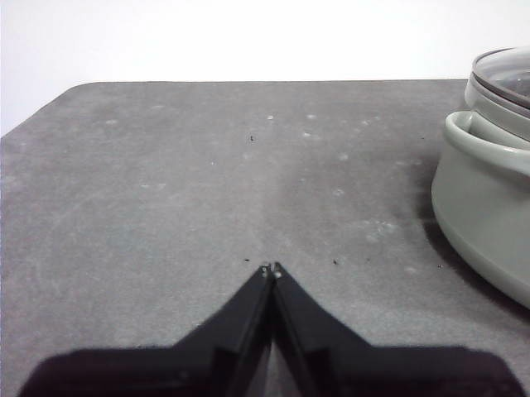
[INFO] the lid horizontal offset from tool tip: 195 mm right
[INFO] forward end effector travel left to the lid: 223 mm
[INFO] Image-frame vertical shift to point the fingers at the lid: Up
